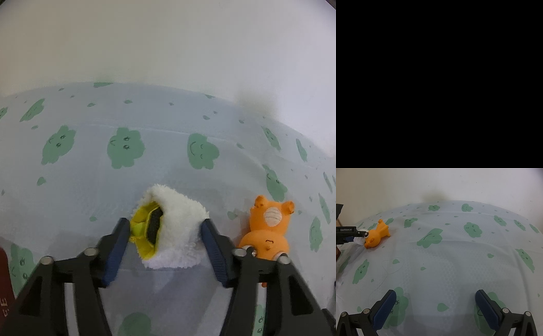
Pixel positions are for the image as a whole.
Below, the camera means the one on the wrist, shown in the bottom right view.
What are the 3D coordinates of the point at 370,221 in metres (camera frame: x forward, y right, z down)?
(0.372, -0.342, -0.165)

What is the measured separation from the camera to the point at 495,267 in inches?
5.09

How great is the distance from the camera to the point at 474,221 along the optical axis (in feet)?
0.777

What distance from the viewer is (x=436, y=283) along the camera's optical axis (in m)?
0.122

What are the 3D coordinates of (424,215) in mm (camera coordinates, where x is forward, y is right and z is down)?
(291, -45, -118)

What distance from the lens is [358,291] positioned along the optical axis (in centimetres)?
11.6

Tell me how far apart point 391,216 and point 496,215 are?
0.404 metres

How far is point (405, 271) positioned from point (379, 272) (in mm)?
55

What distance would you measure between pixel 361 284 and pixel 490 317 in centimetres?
20.5

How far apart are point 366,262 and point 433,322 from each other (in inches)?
7.32

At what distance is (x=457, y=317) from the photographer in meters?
0.087

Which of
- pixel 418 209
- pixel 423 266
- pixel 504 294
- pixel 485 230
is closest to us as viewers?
pixel 504 294

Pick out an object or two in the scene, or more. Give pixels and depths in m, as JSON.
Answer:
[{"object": "tabletop", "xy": [451, 266], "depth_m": 0.139}]

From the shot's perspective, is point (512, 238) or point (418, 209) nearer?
point (512, 238)

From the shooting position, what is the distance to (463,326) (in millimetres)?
79

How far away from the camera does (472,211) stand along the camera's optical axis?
11.33 inches

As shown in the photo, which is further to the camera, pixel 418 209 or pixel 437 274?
pixel 418 209

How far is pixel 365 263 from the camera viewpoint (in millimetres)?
167
